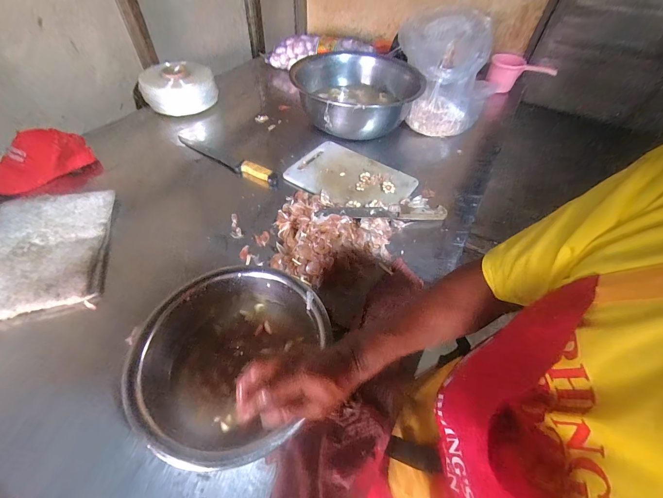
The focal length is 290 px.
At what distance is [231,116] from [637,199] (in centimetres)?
146.5

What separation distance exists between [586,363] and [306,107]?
89.5 centimetres

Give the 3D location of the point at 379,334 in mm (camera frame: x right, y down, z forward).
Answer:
(63, 112, 379)

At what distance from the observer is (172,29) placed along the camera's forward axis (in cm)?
116.7

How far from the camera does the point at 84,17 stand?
87.0cm

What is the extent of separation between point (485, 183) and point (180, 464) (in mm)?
990

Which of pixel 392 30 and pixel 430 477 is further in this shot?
pixel 392 30

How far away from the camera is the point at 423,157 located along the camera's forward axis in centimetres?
95.1

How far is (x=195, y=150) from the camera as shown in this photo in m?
0.913

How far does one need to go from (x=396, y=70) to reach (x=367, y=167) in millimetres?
437

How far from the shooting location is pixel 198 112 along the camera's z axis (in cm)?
103.0

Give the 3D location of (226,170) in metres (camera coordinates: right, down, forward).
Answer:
(-0.316, -0.236, 0.870)

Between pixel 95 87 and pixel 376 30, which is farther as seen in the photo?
pixel 376 30

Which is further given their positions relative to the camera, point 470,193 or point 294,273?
point 470,193

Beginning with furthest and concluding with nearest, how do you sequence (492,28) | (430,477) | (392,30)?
(392,30) → (492,28) → (430,477)

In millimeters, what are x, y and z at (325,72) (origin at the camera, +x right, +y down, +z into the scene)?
(-21, -650, 1064)

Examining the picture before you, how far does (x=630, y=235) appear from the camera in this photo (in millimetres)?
215

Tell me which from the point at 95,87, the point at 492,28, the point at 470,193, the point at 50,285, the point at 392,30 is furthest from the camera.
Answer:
the point at 392,30

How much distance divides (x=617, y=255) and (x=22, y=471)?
74.3cm

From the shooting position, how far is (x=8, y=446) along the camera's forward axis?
0.423 metres

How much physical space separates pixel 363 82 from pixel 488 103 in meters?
0.528

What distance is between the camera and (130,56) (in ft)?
3.353

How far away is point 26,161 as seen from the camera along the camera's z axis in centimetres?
76.4
